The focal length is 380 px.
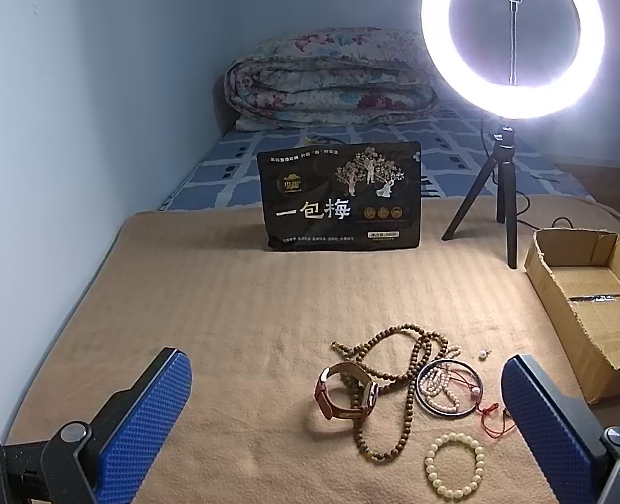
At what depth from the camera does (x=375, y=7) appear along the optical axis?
1.333 metres

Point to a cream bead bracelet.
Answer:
[454,467]

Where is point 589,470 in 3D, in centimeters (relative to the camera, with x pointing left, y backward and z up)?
(-5.6, -5.2, -4.6)

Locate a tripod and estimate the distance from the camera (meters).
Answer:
(509,204), 0.495 meters

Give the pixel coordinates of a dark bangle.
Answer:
(450, 387)

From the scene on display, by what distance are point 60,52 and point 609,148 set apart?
2.466m

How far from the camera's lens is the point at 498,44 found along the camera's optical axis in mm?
403

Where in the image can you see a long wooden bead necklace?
(396, 351)

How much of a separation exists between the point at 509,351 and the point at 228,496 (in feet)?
1.087

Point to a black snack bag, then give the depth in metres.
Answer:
[342, 204], 0.556 metres

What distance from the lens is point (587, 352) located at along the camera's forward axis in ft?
0.965

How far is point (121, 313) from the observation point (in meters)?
0.475

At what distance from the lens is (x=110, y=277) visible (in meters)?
0.544

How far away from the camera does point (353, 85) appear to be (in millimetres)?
1145

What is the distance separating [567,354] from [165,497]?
445 millimetres

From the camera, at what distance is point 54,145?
17.72 inches

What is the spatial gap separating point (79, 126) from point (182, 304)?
0.342m

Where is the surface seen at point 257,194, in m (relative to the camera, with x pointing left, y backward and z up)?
(0.111, -0.785, 0.120)

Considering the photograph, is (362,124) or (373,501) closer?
(373,501)

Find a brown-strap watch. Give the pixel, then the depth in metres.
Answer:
(346,392), 0.361 metres

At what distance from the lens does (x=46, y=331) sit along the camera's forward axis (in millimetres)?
429

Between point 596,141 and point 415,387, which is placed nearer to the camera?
point 415,387

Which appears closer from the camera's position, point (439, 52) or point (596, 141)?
point (439, 52)
